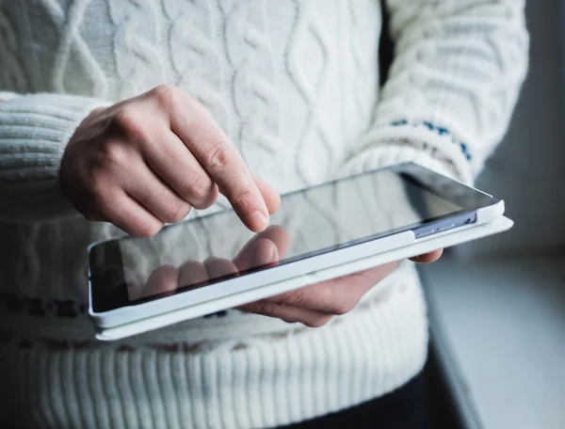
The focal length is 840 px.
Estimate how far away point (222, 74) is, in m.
0.582
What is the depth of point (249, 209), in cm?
44.9
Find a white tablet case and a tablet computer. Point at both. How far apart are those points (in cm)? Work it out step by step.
White tablet case: pixel (311, 278), depth ≈ 45.9 cm
Tablet computer: pixel (284, 246), depth ≈ 48.5 cm
Gap across the image ≈ 2.2 cm
Depth gap = 48.5 − 45.9 = 2.6 cm
Straight-line distance = √(gap across the image² + depth gap²) = √(2.2² + 2.6²) = 3.4 cm
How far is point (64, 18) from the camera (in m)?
0.556
